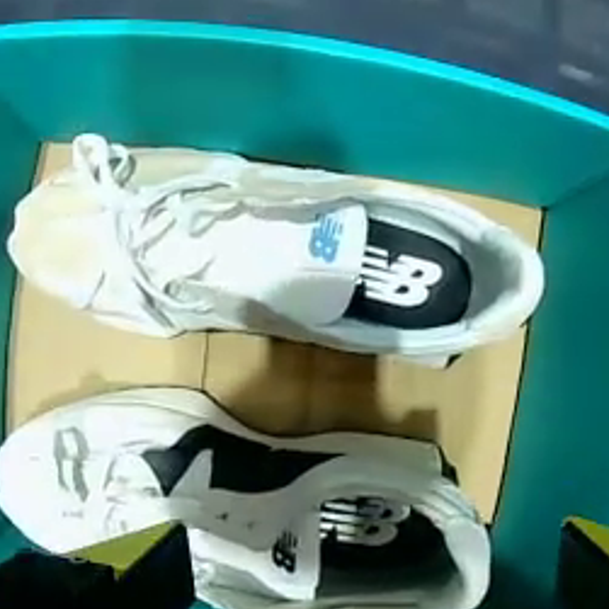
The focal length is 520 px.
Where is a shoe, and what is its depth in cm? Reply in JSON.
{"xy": [107, 452], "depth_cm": 24.6}
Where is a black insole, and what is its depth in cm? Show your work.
Pixel: (416, 285)
Endpoints: (402, 329), (425, 237)
Span in pixels = √((425 - 402)² + (329 - 237)²) = 95 px
True span ≈ 4.9 cm
Depth = focal length × true span / span in pixels = 520 × 4.9 / 95 = 26.8 cm
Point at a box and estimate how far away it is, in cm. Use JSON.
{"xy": [151, 83], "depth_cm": 21.2}
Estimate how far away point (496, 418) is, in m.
0.345
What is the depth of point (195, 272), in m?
0.243
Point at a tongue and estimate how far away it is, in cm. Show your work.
Pixel: (292, 265)
Endpoints: (209, 264), (360, 264)
Span in pixels = 360 - 209 = 151 px
True span ≈ 7.5 cm
Depth = focal length × true span / span in pixels = 520 × 7.5 / 151 = 25.8 cm
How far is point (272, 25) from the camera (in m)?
0.312
